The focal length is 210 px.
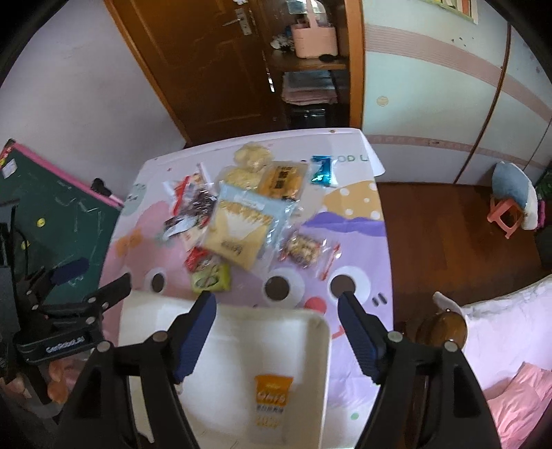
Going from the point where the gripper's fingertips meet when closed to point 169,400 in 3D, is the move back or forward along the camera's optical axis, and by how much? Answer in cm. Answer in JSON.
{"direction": "back", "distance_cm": 8.5}

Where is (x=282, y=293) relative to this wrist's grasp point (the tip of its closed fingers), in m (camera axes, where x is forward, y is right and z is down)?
(0.190, 0.008, 0.049)

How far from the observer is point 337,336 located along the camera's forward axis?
273 millimetres

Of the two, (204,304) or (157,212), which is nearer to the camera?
(204,304)

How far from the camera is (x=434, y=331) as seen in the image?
1.078ft

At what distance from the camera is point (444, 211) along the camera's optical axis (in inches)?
38.61

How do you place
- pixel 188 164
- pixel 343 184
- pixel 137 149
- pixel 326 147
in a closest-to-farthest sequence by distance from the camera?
pixel 343 184 → pixel 326 147 → pixel 188 164 → pixel 137 149

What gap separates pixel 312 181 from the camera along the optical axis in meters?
0.386

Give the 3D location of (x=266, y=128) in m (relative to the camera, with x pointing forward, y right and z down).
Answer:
(1.460, -0.079, -0.833)

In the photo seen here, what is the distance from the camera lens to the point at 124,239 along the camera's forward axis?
450 mm

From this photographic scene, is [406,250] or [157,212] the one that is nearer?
[157,212]

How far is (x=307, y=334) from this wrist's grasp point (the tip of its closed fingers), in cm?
18.9

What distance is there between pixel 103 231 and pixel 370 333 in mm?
886

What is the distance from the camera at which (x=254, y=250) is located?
1.102ft

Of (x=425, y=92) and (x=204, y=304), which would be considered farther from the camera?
(x=425, y=92)

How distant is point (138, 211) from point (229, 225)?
323 millimetres

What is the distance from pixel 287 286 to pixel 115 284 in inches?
9.55

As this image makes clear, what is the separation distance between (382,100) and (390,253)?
2.412 feet

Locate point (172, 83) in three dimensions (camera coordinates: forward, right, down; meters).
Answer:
(1.074, -0.749, -1.108)

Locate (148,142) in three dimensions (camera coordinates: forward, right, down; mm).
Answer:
(1172, -895, -668)

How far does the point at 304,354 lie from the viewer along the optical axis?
0.270 metres

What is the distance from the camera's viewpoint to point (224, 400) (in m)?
0.255

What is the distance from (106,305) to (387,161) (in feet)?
3.967

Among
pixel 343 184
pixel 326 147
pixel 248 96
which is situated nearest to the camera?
pixel 343 184

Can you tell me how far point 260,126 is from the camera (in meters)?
1.448

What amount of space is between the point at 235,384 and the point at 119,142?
4.477ft

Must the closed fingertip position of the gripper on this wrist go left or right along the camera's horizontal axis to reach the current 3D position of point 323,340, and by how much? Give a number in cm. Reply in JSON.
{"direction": "right", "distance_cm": 5.9}
